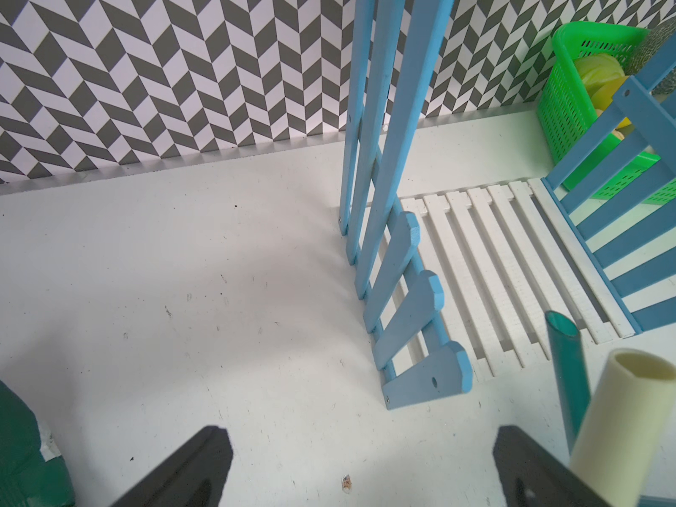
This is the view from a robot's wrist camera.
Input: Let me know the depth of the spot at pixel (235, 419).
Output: 10.0 inches.
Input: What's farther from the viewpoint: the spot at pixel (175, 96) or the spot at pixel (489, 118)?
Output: The spot at pixel (489, 118).
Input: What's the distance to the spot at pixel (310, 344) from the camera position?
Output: 11.4 inches.
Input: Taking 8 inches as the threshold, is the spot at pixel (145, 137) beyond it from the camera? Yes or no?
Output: Yes.
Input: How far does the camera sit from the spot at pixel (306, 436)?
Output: 9.9 inches.
